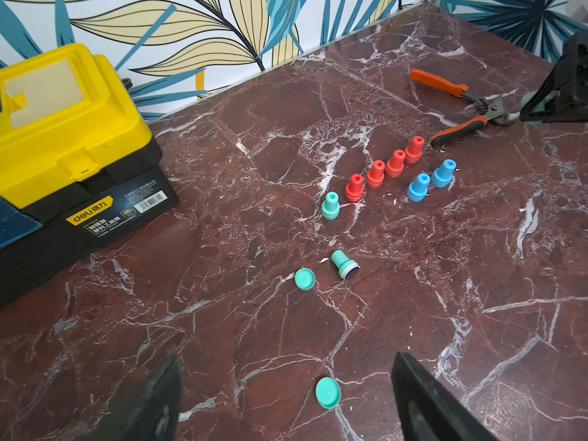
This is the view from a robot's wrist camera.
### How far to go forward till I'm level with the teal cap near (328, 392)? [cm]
10.9

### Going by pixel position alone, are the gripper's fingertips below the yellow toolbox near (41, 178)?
Yep

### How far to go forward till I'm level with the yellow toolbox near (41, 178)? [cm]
18.4

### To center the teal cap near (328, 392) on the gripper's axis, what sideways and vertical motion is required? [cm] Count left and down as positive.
(-4.4, 20.0)

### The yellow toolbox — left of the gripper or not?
Yep

